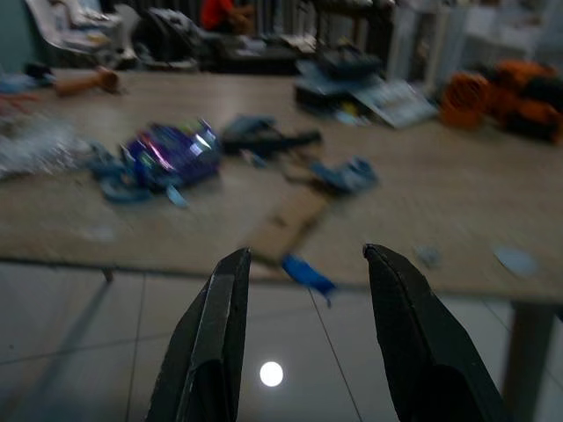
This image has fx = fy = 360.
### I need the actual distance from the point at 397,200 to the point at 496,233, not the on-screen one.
10.5 centimetres.

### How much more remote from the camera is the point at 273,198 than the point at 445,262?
9.2 centimetres.

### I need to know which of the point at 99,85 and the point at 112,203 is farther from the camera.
The point at 99,85.

